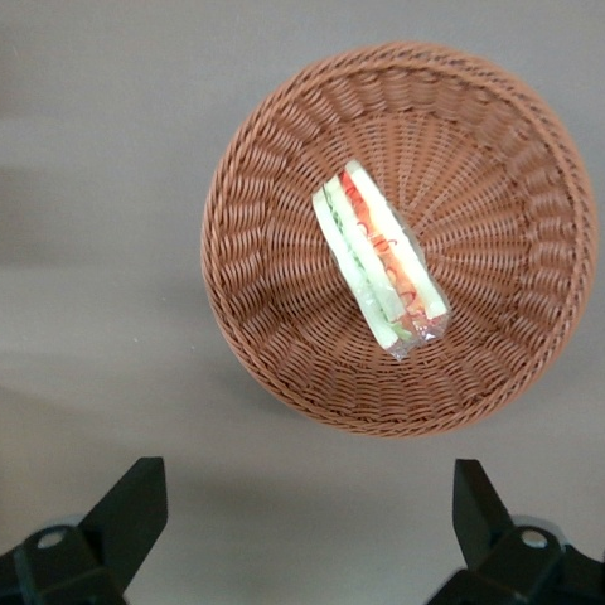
Which way the basket located at (511,165) moves to reach the sandwich, left or right in the image: left.
Along the image's vertical axis, the basket located at (511,165) is displaced from the sandwich in this direction: up.
